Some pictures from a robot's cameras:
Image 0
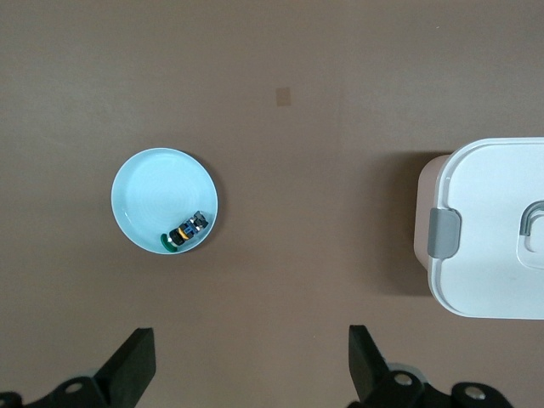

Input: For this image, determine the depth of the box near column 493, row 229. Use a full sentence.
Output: The depth of the box near column 493, row 229 is 0.415 meters.
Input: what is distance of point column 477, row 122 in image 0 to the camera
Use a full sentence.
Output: The estimated depth of point column 477, row 122 in image 0 from the camera is 0.539 meters.
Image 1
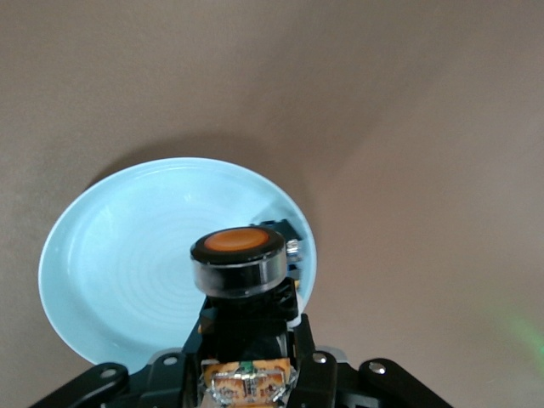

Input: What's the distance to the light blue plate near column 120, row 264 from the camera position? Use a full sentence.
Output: The estimated depth of the light blue plate near column 120, row 264 from the camera is 0.233 meters.
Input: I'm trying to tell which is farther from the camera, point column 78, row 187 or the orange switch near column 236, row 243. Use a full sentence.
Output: Depth comparison of point column 78, row 187 and the orange switch near column 236, row 243: the farther is point column 78, row 187.
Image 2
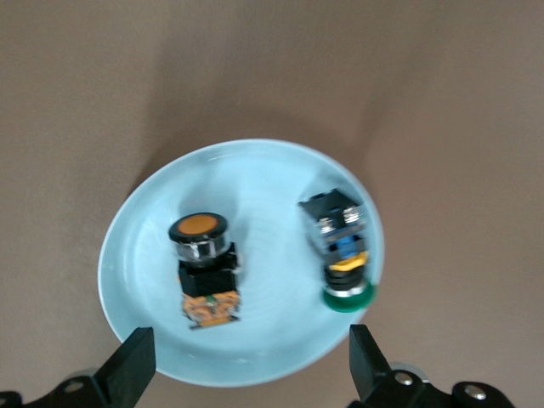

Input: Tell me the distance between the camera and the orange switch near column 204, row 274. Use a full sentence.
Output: Judging by eye, the orange switch near column 204, row 274 is 0.192 meters from the camera.
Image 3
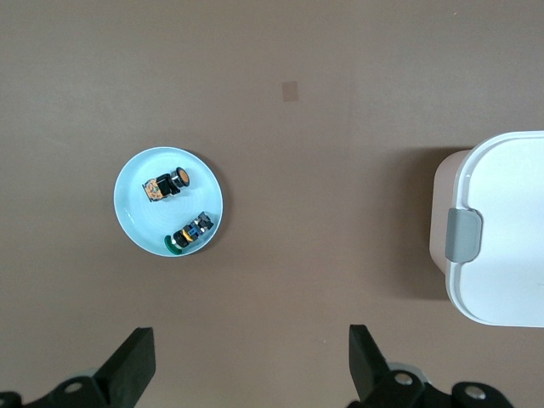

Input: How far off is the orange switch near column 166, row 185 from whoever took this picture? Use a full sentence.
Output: The z-distance from the camera to the orange switch near column 166, row 185 is 0.525 meters.
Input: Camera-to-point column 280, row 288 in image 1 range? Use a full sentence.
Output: Judging by eye, point column 280, row 288 in image 1 is 0.139 meters from the camera.
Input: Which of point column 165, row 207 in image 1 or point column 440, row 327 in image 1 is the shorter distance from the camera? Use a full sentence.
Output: In the comparison between point column 165, row 207 in image 1 and point column 440, row 327 in image 1, the closer to the camera is point column 165, row 207 in image 1.
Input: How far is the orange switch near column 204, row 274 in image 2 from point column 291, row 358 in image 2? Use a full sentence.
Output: Point column 291, row 358 in image 2 lies at a distance from the orange switch near column 204, row 274 in image 2 of about 0.119 meters.
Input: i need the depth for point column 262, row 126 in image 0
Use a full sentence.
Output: Point column 262, row 126 in image 0 lies at roughly 0.554 meters from the camera.
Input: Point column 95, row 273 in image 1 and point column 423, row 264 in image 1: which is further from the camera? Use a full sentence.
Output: Given point column 95, row 273 in image 1 and point column 423, row 264 in image 1, the farther one from the lens is point column 423, row 264 in image 1.
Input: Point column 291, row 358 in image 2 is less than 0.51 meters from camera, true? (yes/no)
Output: yes
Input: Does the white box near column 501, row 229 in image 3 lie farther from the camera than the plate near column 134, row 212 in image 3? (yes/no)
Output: no
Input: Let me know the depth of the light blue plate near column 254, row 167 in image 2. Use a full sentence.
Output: Judging by eye, the light blue plate near column 254, row 167 in image 2 is 0.205 meters from the camera.
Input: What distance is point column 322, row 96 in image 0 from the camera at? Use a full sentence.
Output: Point column 322, row 96 in image 0 appears at a camera distance of 0.542 meters.
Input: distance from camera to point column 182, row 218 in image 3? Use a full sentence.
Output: Along the camera's viewing axis, point column 182, row 218 in image 3 is 0.566 meters out.
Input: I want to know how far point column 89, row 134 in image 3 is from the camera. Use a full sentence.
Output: The distance between the lens and point column 89, row 134 in image 3 is 0.553 meters.
